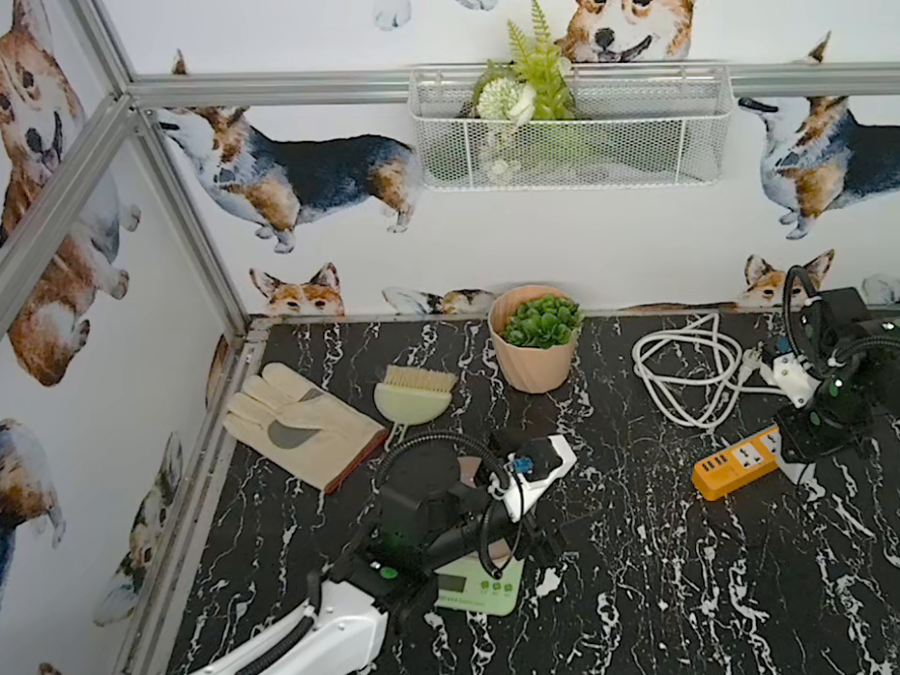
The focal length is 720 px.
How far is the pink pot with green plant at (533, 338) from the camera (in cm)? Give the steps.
Physical span ≈ 12.3 cm
Opposite edges: (491, 338), (575, 338)
Span in the image = 575 - 491 = 84 px
Depth = focal length * physical span / span in the image = 720 * 12.3 / 84 = 105.4 cm
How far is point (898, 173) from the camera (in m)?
1.082
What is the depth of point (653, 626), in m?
0.891
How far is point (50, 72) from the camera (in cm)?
81.9
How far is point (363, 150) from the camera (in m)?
1.026
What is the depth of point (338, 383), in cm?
115.8
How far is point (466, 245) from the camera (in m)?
1.175
